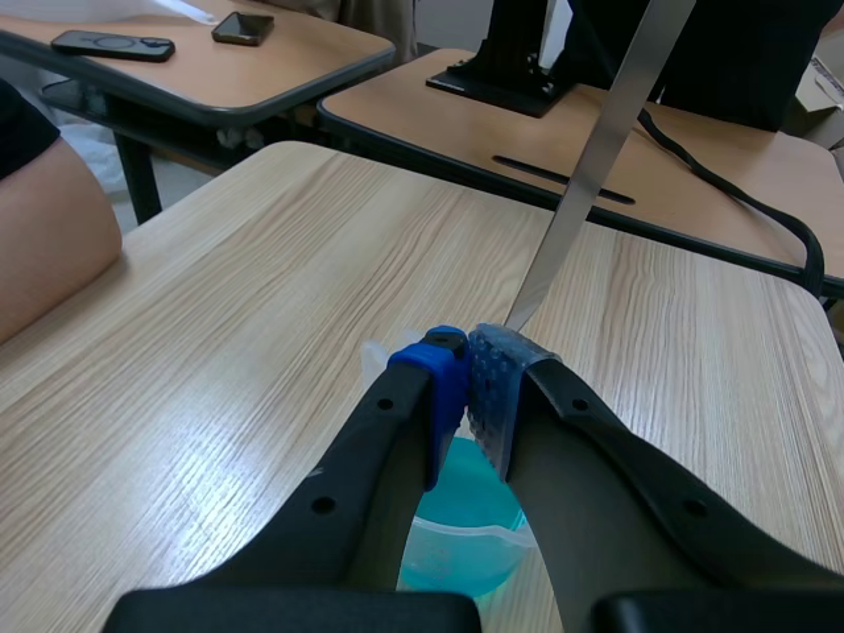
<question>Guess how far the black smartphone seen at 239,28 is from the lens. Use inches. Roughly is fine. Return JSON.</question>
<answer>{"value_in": 35}</answer>
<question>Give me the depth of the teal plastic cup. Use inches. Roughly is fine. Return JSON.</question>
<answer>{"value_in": 8}</answer>
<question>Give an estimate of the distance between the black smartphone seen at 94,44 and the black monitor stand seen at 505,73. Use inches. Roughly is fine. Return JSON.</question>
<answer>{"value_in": 24}</answer>
